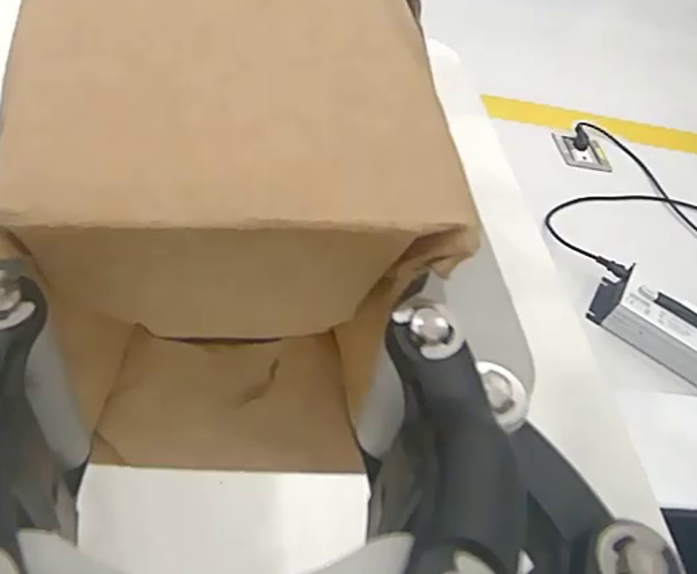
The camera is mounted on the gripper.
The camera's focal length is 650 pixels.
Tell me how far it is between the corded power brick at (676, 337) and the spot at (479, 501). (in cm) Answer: 130.7 centimeters.
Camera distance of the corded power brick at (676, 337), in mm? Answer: 1263 millimeters.
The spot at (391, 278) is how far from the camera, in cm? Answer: 10.7 centimeters.
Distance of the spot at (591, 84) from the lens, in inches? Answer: 77.9 inches.
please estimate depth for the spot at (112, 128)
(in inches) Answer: 3.6 inches.
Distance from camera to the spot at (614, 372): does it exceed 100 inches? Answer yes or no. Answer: No.
